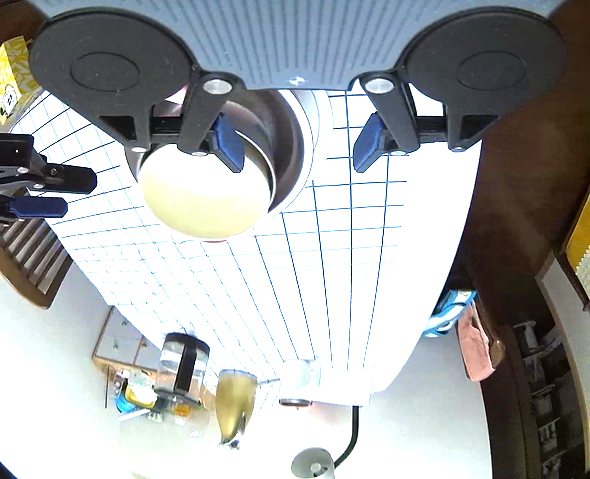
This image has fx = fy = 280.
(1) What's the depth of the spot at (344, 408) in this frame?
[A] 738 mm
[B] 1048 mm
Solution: [B] 1048 mm
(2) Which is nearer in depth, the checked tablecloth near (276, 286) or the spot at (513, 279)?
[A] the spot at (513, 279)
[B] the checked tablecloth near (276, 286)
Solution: [B] the checked tablecloth near (276, 286)
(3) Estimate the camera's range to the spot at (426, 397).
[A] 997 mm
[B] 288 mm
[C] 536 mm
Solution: [A] 997 mm
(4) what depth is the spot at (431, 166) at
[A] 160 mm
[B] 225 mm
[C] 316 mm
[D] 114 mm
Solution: [C] 316 mm
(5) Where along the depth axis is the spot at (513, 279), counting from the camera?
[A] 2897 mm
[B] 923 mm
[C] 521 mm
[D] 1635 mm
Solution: [D] 1635 mm
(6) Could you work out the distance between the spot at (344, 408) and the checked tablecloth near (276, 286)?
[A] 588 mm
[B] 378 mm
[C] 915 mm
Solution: [C] 915 mm
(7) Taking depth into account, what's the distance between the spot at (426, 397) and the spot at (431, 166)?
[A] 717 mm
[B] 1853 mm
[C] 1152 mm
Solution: [C] 1152 mm
